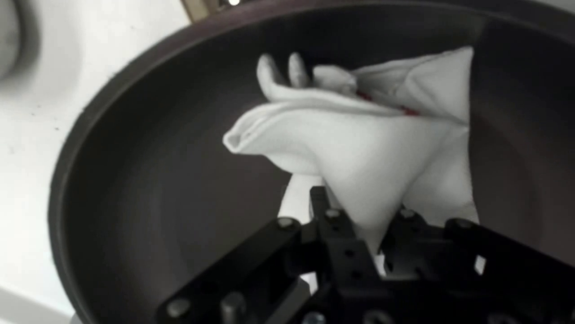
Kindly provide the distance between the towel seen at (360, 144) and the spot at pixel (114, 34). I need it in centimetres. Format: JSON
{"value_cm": 14.1}
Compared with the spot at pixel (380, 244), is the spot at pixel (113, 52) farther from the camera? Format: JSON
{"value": true}
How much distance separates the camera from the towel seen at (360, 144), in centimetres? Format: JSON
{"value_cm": 13.6}
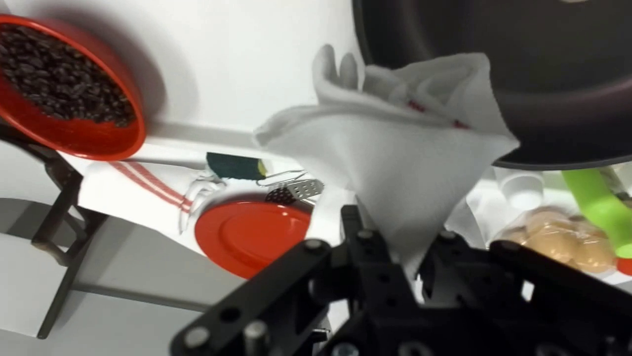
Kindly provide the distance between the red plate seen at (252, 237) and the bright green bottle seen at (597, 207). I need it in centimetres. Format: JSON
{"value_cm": 44.7}
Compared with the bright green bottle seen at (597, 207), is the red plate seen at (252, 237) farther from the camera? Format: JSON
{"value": true}
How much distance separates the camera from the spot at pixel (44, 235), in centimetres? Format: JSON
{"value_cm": 105.0}
